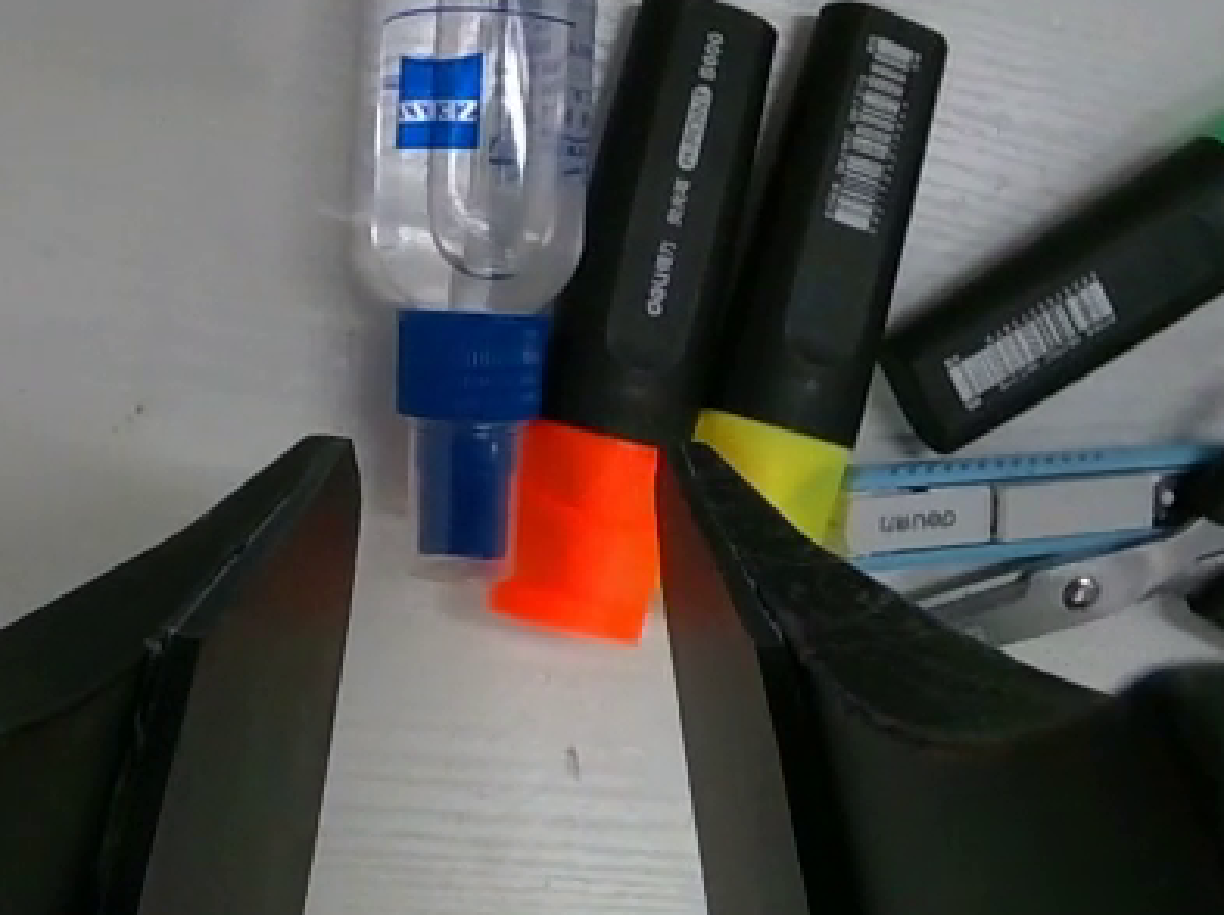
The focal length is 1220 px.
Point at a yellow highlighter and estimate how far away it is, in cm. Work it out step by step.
Position in the image: (814, 284)
Opposite edges: (750, 249), (892, 286)
Apparent size = √((892 − 750)² + (286 − 249)²) = 147 px
Real size ≈ 2.4 cm
Depth = focal length × real size / apparent size = 1220 × 2.4 / 147 = 19.9 cm
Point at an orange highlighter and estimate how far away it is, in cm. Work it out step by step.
Position in the image: (636, 331)
Opposite edges: (561, 631), (713, 2)
Apparent size = √((713 − 561)² + (631 − 2)²) = 647 px
Real size ≈ 10.4 cm
Depth = focal length × real size / apparent size = 1220 × 10.4 / 647 = 19.6 cm
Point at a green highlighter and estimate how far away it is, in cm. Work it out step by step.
Position in the image: (1197, 222)
Opposite edges: (1103, 194), (1179, 315)
Apparent size = √((1179 − 1103)² + (315 − 194)²) = 143 px
Real size ≈ 2.5 cm
Depth = focal length × real size / apparent size = 1220 × 2.5 / 143 = 21.3 cm
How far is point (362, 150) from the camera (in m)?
0.20
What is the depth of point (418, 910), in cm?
20.4
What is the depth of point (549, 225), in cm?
17.9
